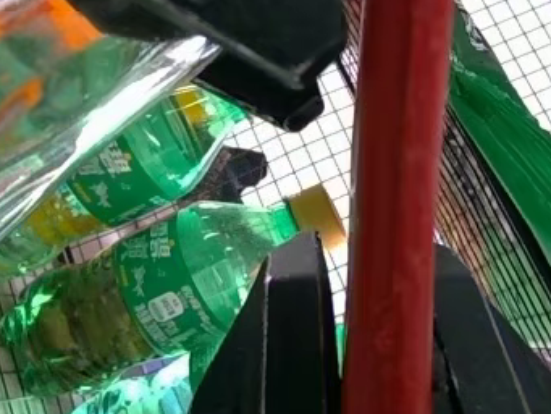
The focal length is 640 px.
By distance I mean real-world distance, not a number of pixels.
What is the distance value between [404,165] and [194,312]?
0.720 feet

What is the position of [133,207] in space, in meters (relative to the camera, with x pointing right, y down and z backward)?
(-0.058, 0.000, -0.260)

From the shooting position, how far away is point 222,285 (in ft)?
0.886

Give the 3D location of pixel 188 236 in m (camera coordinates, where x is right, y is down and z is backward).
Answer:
(-0.038, 0.013, -0.276)

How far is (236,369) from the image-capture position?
2.81 inches

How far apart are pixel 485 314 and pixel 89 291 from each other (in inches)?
9.02

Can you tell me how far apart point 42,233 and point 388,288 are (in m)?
0.233

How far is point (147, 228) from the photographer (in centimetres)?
29.0

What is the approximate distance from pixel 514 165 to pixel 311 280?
9.4cm

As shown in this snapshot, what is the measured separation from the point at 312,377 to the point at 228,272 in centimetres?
20.5

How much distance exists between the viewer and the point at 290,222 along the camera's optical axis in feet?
0.921

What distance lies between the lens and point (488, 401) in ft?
0.215

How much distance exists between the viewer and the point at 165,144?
255mm

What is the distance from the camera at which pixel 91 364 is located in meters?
0.274

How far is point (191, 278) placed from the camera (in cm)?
26.7

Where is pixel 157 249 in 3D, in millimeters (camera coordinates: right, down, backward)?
(-51, 18, -276)

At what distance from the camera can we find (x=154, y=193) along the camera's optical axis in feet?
0.844
